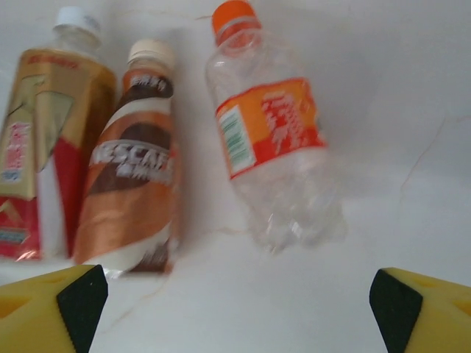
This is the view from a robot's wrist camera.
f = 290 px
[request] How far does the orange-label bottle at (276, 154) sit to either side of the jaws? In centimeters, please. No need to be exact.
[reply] My estimate is 2 centimeters right.
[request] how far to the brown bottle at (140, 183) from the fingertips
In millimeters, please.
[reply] That's about 91 millimeters.
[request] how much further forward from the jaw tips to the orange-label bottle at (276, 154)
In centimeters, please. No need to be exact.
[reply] Approximately 6 centimeters.
